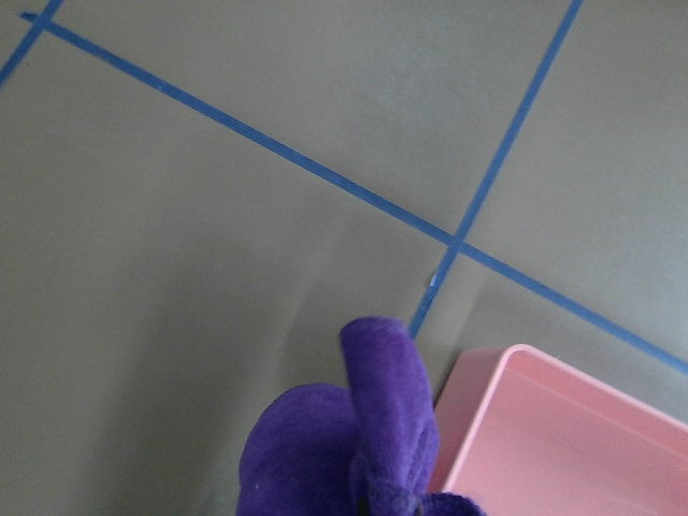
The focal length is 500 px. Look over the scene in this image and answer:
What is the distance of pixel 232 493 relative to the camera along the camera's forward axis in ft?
1.304

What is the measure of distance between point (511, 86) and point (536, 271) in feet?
0.569

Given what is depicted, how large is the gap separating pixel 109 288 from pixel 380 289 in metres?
0.223

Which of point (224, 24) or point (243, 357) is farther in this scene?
point (224, 24)

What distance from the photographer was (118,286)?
15.88 inches

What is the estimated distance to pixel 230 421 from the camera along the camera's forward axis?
403mm

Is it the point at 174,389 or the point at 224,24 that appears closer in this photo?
the point at 174,389

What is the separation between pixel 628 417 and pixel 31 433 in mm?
473

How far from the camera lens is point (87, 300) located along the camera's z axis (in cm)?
40.0

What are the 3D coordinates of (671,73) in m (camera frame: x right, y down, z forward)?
(0.319, -0.179, 0.484)

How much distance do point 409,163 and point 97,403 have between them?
326mm

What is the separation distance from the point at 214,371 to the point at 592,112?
16.39 inches

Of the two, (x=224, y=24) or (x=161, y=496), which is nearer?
(x=161, y=496)

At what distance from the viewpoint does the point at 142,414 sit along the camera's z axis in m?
0.396

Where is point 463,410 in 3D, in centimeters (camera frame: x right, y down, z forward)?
(8.5, 11.0, 35.6)

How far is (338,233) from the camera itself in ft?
1.409

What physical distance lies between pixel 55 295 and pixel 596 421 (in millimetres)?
468

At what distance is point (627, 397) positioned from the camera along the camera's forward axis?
34.4 cm

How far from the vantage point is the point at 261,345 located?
0.412 meters

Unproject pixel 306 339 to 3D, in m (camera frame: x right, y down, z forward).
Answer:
(-0.032, 0.069, 0.417)

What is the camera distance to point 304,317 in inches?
16.48
